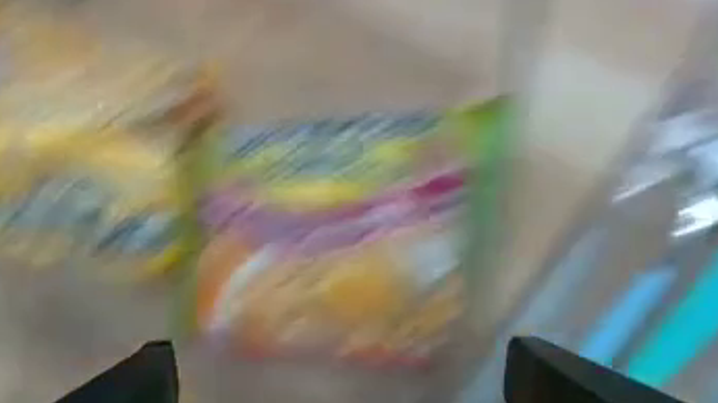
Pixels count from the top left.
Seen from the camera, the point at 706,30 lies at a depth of 29.1 centimetres.
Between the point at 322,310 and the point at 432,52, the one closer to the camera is the point at 322,310.
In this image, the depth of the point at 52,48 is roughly 29.2 centimetres.
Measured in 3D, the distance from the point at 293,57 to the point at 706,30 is 18.1 centimetres.
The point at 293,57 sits 34.7 centimetres from the camera.
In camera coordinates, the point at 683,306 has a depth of 25.1 centimetres.
